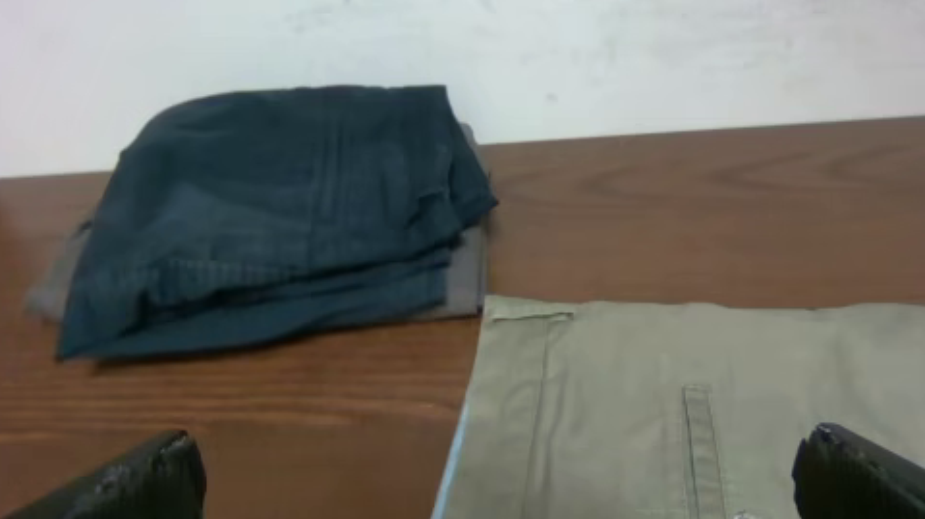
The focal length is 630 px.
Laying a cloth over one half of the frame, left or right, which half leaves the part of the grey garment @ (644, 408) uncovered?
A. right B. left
B.
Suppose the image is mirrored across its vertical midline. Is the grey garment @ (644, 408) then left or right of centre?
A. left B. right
A.
